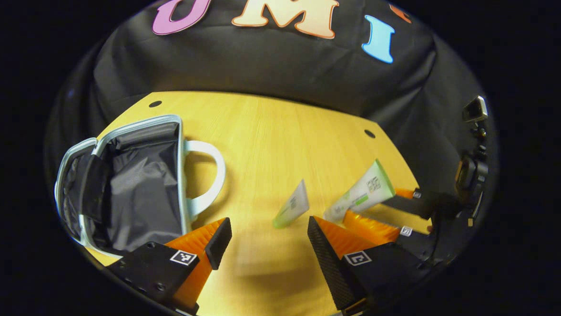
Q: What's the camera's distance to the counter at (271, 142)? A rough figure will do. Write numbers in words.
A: thirty-eight centimetres
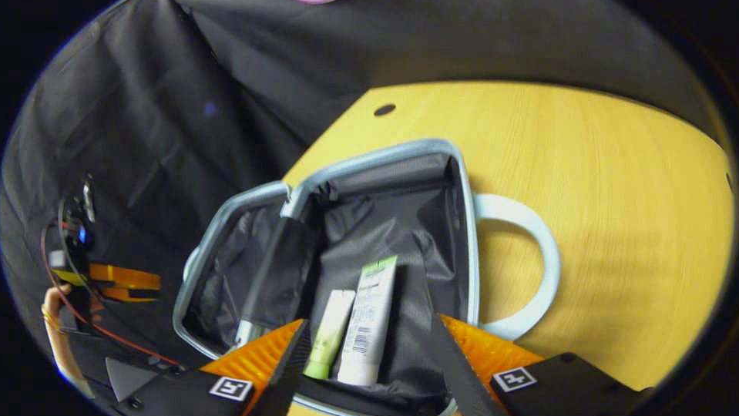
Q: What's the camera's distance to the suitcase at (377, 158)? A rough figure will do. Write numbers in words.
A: twenty-nine centimetres
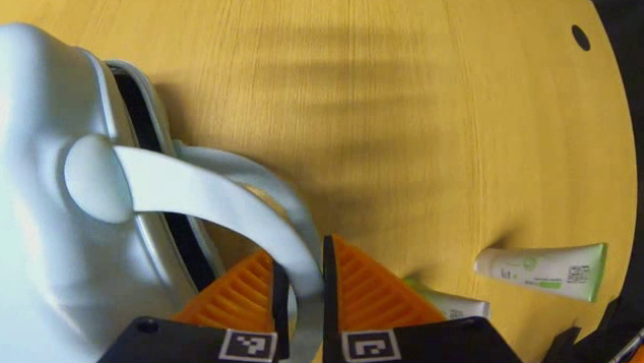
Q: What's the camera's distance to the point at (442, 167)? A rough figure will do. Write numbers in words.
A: thirty-two centimetres
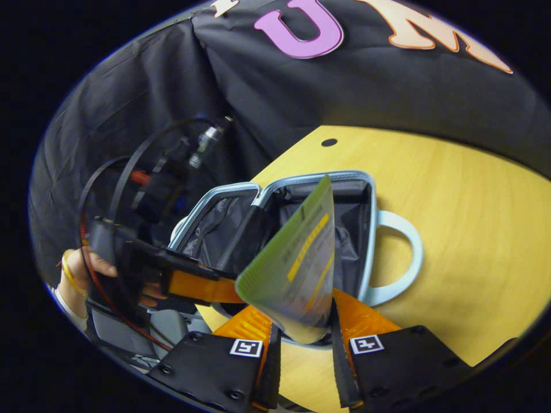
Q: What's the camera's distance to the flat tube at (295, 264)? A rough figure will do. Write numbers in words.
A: six centimetres
